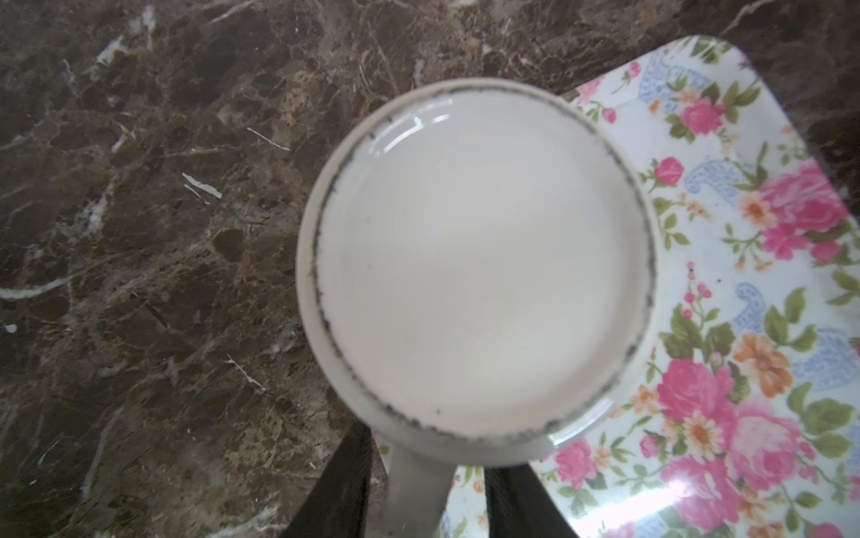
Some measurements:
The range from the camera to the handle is sixty-eight millimetres.
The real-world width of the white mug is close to seventy-five millimetres.
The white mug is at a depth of sixty-two millimetres.
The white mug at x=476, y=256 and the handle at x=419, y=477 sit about forty-eight millimetres from each other.
